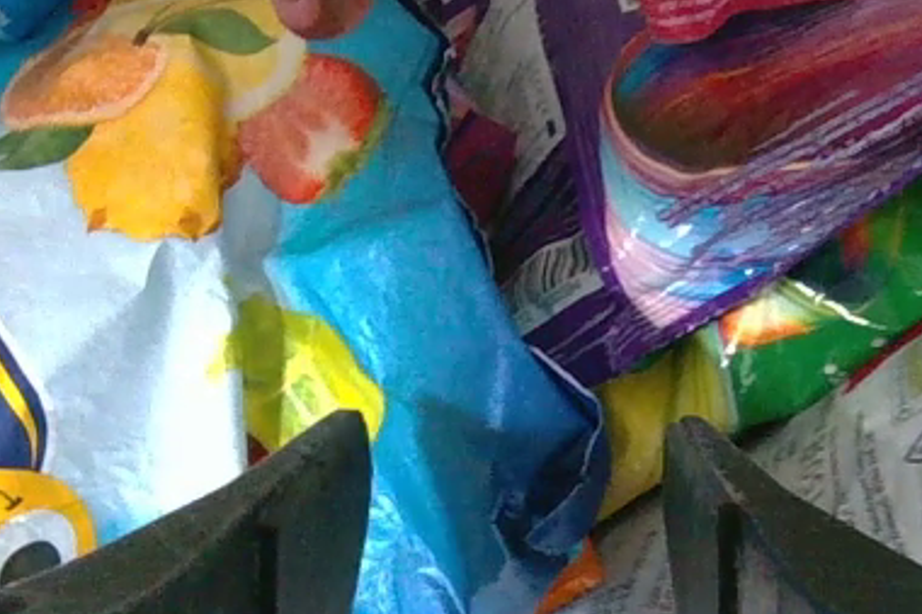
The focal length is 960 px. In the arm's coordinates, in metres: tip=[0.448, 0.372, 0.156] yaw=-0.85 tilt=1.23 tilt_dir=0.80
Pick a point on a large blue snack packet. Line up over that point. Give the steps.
Large blue snack packet: at (195, 302)
Where the gripper would land: (569, 459)
Gap right in the picture ≈ -0.063 m
Gap up in the picture ≈ 0.026 m
Picture right, in the arm's axes = (cos(yaw), sin(yaw)) = (cos(-0.85), sin(-0.85)) = (0.660, -0.751)
Picture up, in the arm's axes = (-sin(yaw), cos(yaw)) = (0.751, 0.660)
Move = gap right × picture right + gap up × picture up = -0.063 × (0.660, -0.751) + 0.026 × (0.751, 0.660) = (-0.022, 0.064) m
New position = tip + move = (0.448, 0.372) + (-0.022, 0.064) = (0.426, 0.436) m
Distance to move = √((-0.022)² + 0.064²) = 0.068 m
Lined up to begin with (within 0.02 m)? 0.068 ≥ 0.02, so no
